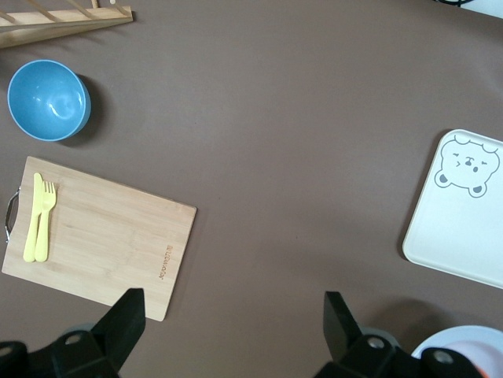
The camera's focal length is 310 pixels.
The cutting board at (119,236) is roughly 32.6 cm across.
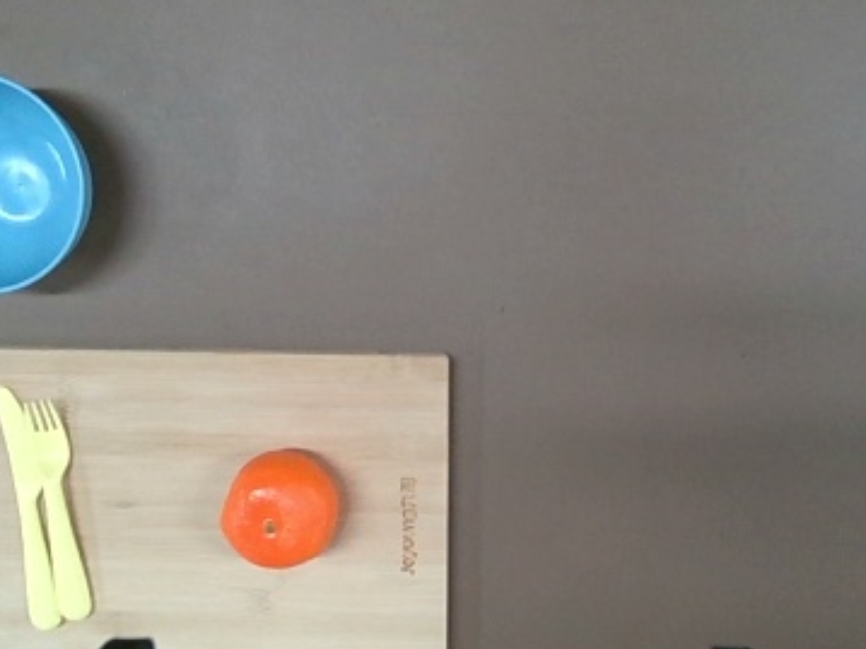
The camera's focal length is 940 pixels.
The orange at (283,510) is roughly 7.2 cm across.
